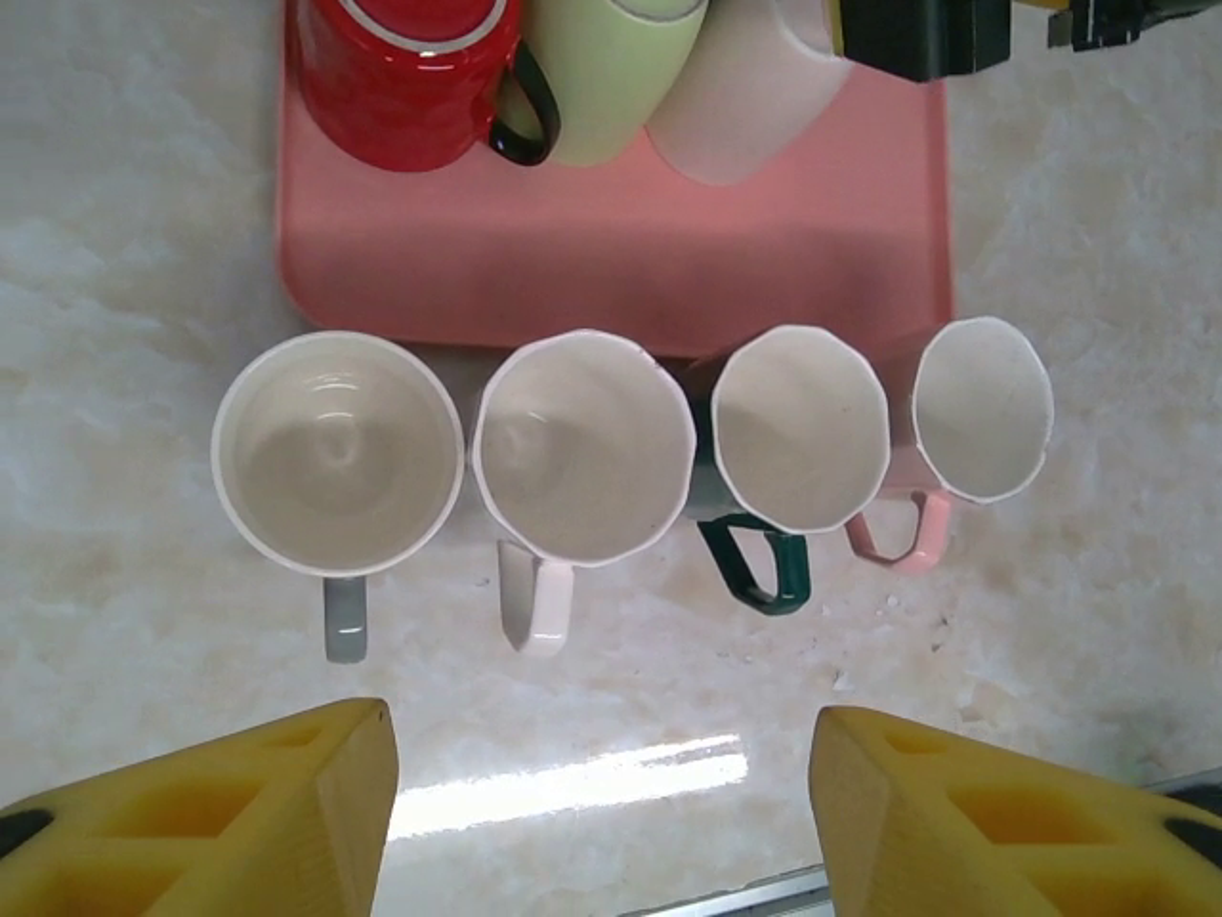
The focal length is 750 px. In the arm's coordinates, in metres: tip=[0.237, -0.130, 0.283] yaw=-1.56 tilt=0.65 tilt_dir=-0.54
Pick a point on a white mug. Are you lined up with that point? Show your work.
White mug: pixel (337, 434)
Going straight down, the gripper lands at: (383, 583)
Offset right in the image ~ -0.023 m
Offset up in the image ~ 0.067 m
Image right, in the arm's axes = (cos(yaw), sin(yaw)) = (cos(-1.56), sin(-1.56)) = (0.011, -1.000)
Image up, in the arm's axes = (-sin(yaw), cos(yaw)) = (1.000, 0.011)
Move = offset right * image right + offset up * image up = -0.023 * (0.011, -1.000) + 0.067 * (1.000, 0.011) = (0.067, 0.024) m
Target = tip + move = (0.237, -0.130) + (0.067, 0.024) = (0.304, -0.106) m
Length of the move = sqrt(0.067**2 + 0.024**2) = 0.071 m
Lined up (within 0.02 m)? 0.071 >= 0.02, so no
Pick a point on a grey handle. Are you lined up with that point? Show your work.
Grey handle: pixel (346, 625)
Going straight down, the gripper lands at: (383, 583)
Offset right in the image ~ -0.021 m
Offset up in the image ~ -0.008 m
Image right, in the arm's axes = (cos(yaw), sin(yaw)) = (cos(-1.56), sin(-1.56)) = (0.011, -1.000)
Image up, in the arm's axes = (-sin(yaw), cos(yaw)) = (1.000, 0.011)
Move = offset right * image right + offset up * image up = -0.021 * (0.011, -1.000) + (-0.008) * (1.000, 0.011) = (-0.008, 0.021) m
Target = tip + move = (0.237, -0.130) + (-0.008, 0.021) = (0.229, -0.109) m
Length of the move = sqrt((-0.008)**2 + 0.021**2) = 0.022 m
Lined up (within 0.02 m)? 0.022 >= 0.02, so no
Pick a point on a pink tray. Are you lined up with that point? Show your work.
Pink tray: pixel (482, 253)
Going straight down, the gripper lands at: (383, 583)
Offset right in the image ~ 0.041 m
Offset up in the image ~ 0.161 m
Image right, in the arm's axes = (cos(yaw), sin(yaw)) = (cos(-1.56), sin(-1.56)) = (0.011, -1.000)
Image up, in the arm's axes = (-sin(yaw), cos(yaw)) = (1.000, 0.011)
Move = offset right * image right + offset up * image up = 0.041 * (0.011, -1.000) + 0.161 * (1.000, 0.011) = (0.161, -0.039) m
Target = tip + move = (0.237, -0.130) + (0.161, -0.039) = (0.398, -0.169) m
Length of the move = sqrt(0.161**2 + (-0.039)**2) = 0.166 m
Lined up (within 0.02 m)? 0.166 >= 0.02, so no
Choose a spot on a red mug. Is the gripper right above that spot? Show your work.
Red mug: pixel (405, 104)
Going straight down, the gripper lands at: (383, 583)
Offset right in the image ~ -0.005 m, ignoring height (the point only appears right of the landing spot because of the viewpoint)
Offset up in the image ~ 0.196 m
Image right, in the arm's axes = (cos(yaw), sin(yaw)) = (cos(-1.56), sin(-1.56)) = (0.011, -1.000)
Image up, in the arm's axes = (-sin(yaw), cos(yaw)) = (1.000, 0.011)
Move = offset right * image right + offset up * image up = -0.005 * (0.011, -1.000) + 0.196 * (1.000, 0.011) = (0.196, 0.007) m
Target = tip + move = (0.237, -0.130) + (0.196, 0.007) = (0.433, -0.123) m
Length of the move = sqrt(0.196**2 + 0.007**2) = 0.196 m
Lined up (within 0.02 m)? 0.196 >= 0.02, so no
